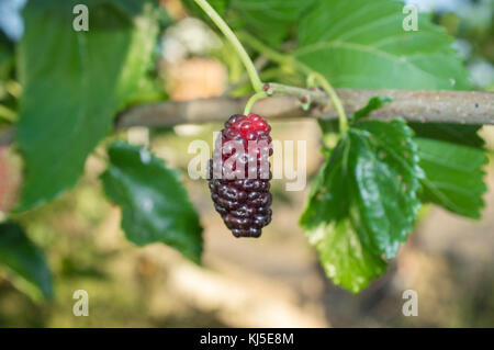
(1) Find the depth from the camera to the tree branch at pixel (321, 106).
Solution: It's roughly 16.4 centimetres from the lens.
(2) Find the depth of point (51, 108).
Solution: It's roughly 23.1 centimetres from the lens.
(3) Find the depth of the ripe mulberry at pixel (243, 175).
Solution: It's roughly 13.7 centimetres from the lens.
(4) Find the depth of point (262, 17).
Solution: It's roughly 21.0 centimetres from the lens.
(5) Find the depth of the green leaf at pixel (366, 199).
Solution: It's roughly 16.6 centimetres from the lens.
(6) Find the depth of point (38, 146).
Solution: It's roughly 22.5 centimetres from the lens.
